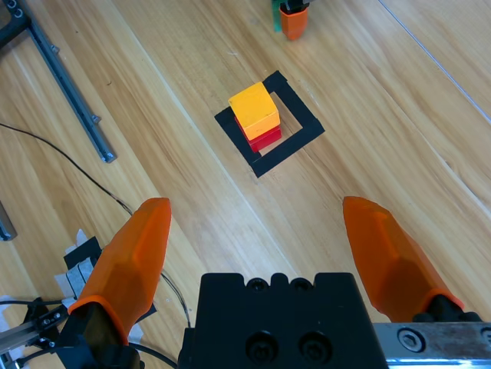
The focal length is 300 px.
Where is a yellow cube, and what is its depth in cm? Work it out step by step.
Position in the image: (253, 105)
Edges: (244, 90), (266, 132)
Apparent size = √((266 - 244)² + (132 - 90)²) = 47 px
Actual size ≈ 5.1 cm
Depth = focal length · actual size / apparent size = 300 · 5.1 / 47 = 32.6 cm
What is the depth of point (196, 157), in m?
0.40
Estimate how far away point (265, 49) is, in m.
0.40
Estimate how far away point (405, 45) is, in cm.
36.7
